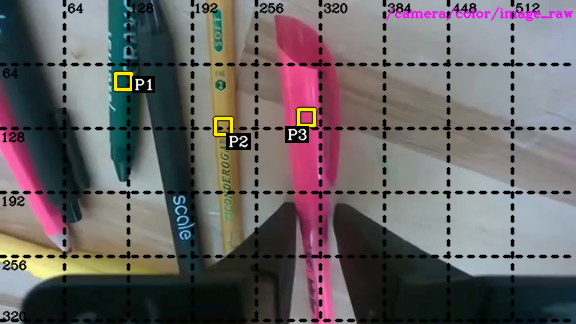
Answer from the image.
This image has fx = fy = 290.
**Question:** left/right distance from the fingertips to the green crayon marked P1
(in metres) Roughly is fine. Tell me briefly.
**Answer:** My estimate is 0.06 m left.

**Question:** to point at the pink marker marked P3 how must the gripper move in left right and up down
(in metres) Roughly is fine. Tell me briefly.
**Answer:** I'd say 0.01 m left and 0.04 m up.

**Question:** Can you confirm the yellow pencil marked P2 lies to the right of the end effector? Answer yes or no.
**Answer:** no

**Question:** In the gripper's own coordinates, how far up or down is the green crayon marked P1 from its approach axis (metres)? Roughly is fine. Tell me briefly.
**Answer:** The green crayon marked P1 is 0.05 m up.

